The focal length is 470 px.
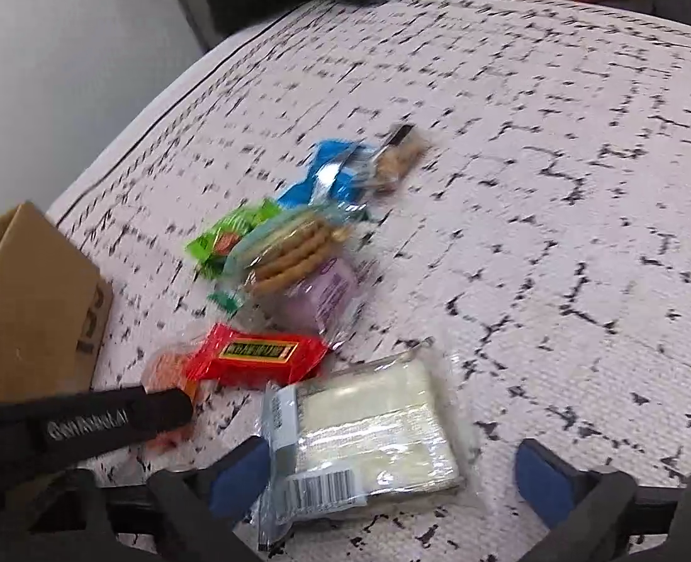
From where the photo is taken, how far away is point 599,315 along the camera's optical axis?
0.16 metres

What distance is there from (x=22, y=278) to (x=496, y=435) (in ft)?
0.81

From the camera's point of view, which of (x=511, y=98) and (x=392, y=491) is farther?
(x=511, y=98)

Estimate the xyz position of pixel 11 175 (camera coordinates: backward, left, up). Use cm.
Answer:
(-104.5, 93.8, 31.9)

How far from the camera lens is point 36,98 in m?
1.03

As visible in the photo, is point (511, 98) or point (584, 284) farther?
point (511, 98)

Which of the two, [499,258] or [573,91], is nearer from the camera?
[499,258]

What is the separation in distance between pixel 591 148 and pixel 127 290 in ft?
0.97

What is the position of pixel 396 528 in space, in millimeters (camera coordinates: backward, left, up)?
(-140, -16, -82)

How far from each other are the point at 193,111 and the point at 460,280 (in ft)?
1.10

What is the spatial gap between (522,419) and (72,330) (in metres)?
0.24

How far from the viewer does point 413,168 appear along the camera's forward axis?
0.847 ft

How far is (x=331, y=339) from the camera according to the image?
19.7 centimetres

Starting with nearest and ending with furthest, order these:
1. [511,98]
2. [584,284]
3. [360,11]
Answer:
[584,284] < [511,98] < [360,11]

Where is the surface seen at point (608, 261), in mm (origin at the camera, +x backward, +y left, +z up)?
(-177, -111, 10)

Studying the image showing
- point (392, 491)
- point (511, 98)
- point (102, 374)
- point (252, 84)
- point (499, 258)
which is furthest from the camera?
point (252, 84)

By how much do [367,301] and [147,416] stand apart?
0.11m

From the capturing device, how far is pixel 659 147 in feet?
0.68

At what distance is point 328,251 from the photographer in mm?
204

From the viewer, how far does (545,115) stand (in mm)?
254

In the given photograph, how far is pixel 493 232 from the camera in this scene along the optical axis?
0.692 ft

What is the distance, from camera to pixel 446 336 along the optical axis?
18.3 cm

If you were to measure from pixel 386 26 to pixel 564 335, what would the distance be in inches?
13.80
